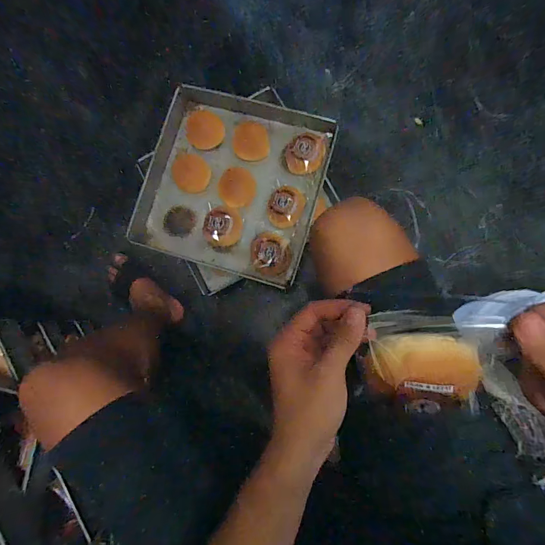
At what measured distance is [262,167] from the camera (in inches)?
36.66

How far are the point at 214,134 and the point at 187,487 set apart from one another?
3.013ft

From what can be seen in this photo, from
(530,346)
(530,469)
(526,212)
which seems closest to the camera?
(530,346)

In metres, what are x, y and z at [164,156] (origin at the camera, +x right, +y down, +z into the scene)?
(-0.285, -0.305, 0.911)

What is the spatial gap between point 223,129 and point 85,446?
83.1 cm

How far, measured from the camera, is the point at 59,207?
0.793 metres

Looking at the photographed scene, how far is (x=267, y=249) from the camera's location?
840 mm

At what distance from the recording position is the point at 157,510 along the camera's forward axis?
85.1 cm

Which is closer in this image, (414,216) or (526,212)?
(526,212)

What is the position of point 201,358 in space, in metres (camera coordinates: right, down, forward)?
(-0.188, 0.228, 0.919)

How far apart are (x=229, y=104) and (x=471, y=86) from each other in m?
0.596

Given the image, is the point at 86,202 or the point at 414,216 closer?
the point at 86,202

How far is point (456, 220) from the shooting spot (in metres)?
0.891

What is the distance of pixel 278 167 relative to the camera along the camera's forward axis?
92.5cm

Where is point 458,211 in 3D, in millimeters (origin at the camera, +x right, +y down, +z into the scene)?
(476, -157, 885)

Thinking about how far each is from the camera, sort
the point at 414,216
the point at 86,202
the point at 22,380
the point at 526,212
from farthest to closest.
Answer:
the point at 414,216 > the point at 86,202 > the point at 526,212 > the point at 22,380

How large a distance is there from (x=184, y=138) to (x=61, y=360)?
0.615 meters

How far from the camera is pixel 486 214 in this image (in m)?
0.842

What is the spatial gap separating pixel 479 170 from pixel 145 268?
87.3cm

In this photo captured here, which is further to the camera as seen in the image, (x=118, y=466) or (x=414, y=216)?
(x=414, y=216)

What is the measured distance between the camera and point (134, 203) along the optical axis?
0.900 meters

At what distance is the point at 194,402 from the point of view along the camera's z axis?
0.904m

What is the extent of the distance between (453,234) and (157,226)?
77.5 centimetres
